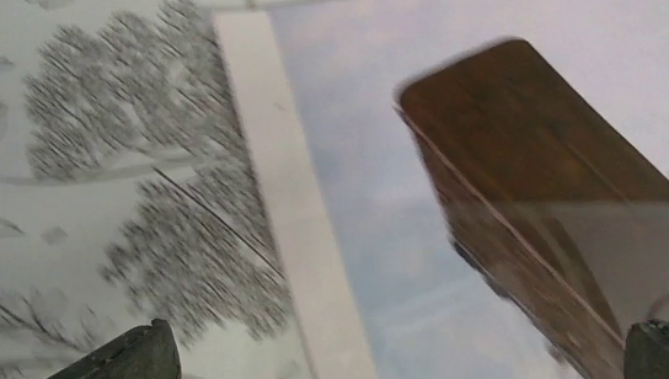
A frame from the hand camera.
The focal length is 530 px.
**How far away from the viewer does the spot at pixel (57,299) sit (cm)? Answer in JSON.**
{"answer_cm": 12.7}

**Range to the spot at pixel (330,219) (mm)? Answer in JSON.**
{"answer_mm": 150}

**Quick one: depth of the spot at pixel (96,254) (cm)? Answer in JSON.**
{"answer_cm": 13.0}

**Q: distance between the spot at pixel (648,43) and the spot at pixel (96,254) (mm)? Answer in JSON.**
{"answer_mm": 213}

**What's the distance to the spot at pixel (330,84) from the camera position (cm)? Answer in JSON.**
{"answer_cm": 15.6}

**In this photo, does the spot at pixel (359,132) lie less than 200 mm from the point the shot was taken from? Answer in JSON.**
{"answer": true}

